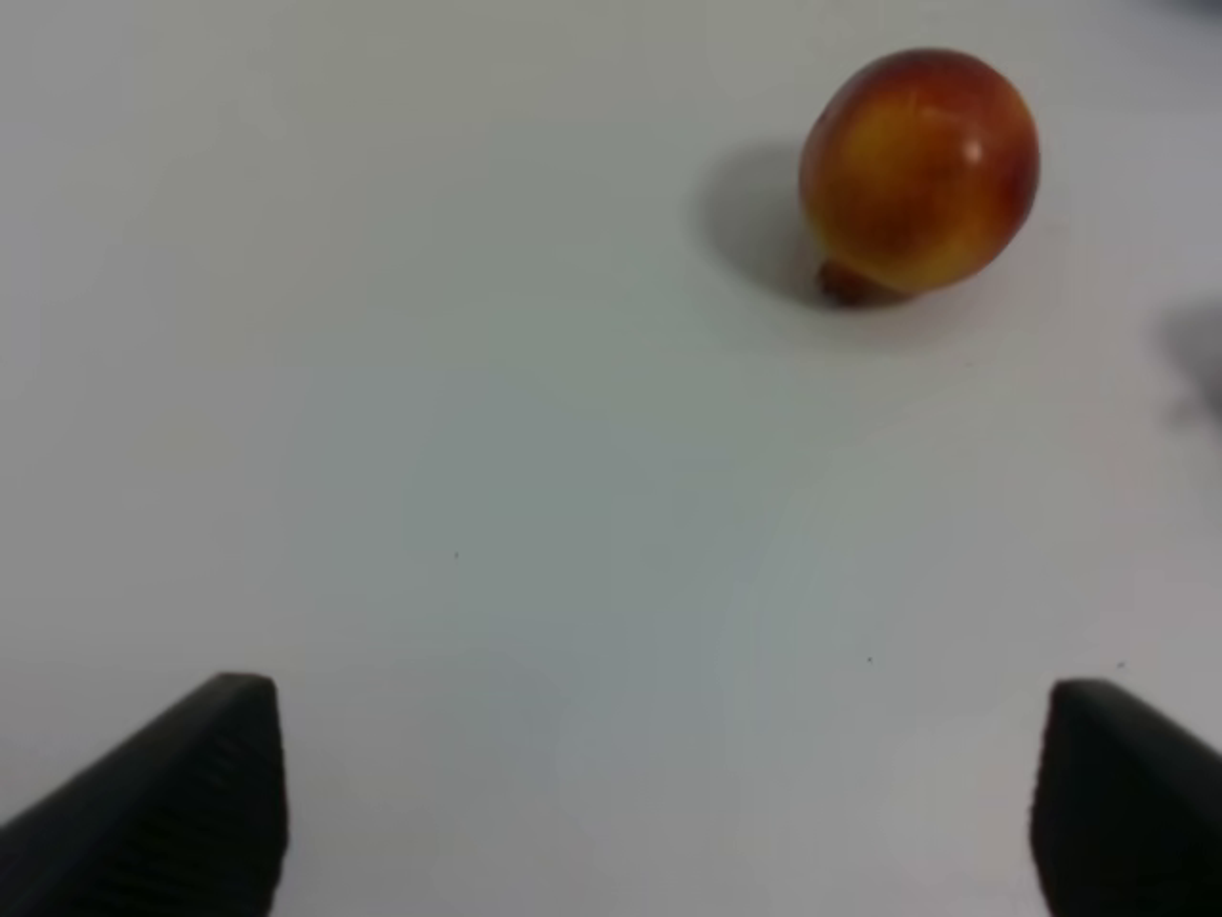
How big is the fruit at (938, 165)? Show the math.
Actual size ≈ 7.3 cm
Opposite edges: (803, 199), (1036, 141)
Apparent size = √((1036 - 803)² + (199 - 141)²) = 240 px
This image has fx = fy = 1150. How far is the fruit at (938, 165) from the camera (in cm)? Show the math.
Depth = focal length × actual size / apparent size = 1150 × 7.3 / 240 = 35.0 cm
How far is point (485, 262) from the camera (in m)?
0.422
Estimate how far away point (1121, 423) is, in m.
0.396
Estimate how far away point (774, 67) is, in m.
0.476
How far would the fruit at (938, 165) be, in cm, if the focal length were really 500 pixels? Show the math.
Depth = focal length × actual size / apparent size = 500 × 7.3 / 240 = 15.2 cm
